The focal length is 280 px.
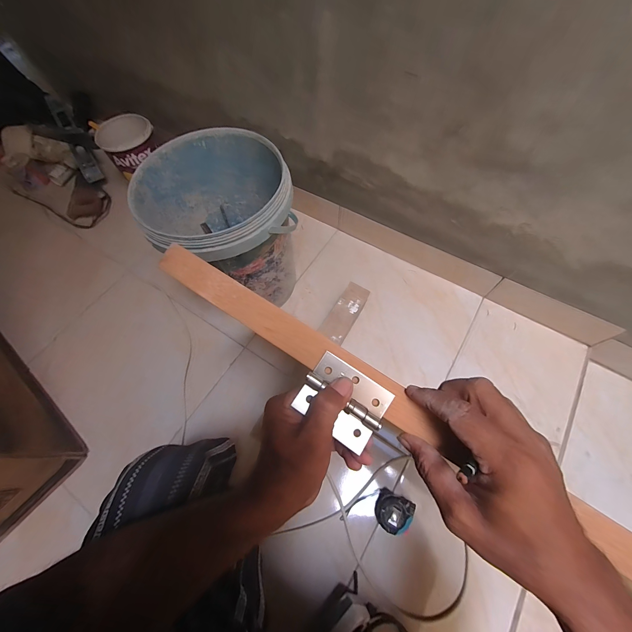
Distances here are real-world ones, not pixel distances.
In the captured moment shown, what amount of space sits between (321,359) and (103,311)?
88.2 cm

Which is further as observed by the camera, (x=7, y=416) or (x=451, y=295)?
(x=451, y=295)

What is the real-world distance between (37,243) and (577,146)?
1507mm

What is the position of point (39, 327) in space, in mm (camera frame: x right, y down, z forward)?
(-887, 37, 886)

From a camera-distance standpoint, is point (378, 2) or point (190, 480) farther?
point (378, 2)

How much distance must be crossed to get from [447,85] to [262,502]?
664 mm

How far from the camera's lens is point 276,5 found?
1.723 ft

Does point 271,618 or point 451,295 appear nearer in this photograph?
point 271,618

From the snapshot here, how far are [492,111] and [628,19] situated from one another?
157 mm

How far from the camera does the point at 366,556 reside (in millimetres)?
571

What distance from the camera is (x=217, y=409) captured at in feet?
2.35

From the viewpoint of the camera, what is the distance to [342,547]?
575 millimetres

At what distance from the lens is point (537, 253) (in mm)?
626

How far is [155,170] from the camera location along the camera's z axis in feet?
1.93

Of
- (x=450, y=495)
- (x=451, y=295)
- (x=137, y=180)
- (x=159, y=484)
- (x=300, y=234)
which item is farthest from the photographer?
(x=300, y=234)

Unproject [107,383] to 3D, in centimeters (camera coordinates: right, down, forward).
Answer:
(-58.3, 19.0, 77.3)

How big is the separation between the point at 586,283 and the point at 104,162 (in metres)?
1.56

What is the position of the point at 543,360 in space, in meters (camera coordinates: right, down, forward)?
(0.592, 0.115, 0.721)

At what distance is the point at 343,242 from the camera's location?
36.45 inches

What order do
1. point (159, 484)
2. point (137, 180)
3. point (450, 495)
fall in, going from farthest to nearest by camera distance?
point (137, 180)
point (159, 484)
point (450, 495)

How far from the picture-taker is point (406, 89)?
1.671ft

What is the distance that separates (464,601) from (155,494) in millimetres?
642

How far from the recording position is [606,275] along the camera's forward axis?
591 mm
